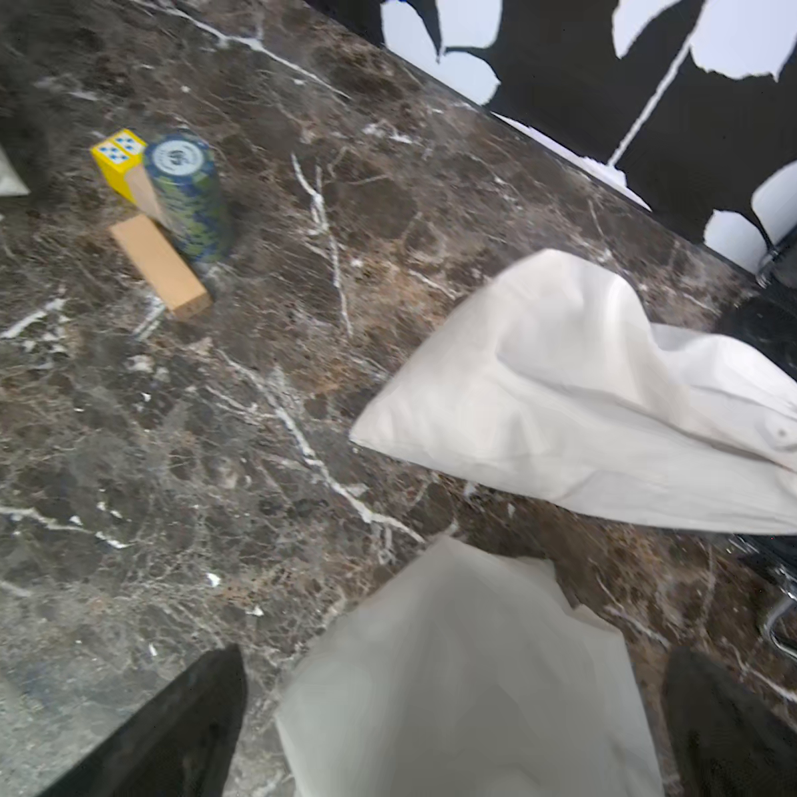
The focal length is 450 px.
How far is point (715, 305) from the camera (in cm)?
42.1
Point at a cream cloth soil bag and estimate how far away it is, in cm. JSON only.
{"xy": [572, 404], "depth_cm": 23.2}
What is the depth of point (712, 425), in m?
0.238
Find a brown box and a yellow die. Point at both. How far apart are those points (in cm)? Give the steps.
Brown box: at (136, 235), depth ≈ 30.2 cm
Yellow die: at (118, 154), depth ≈ 30.4 cm
Offset across the image ≈ 5.4 cm
Depth offset = 30.4 − 30.2 = 0.2 cm
Total distance = √(offset across the image² + depth offset²) = √(5.4² + 0.2²) = 5.4 cm
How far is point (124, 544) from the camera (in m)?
0.246
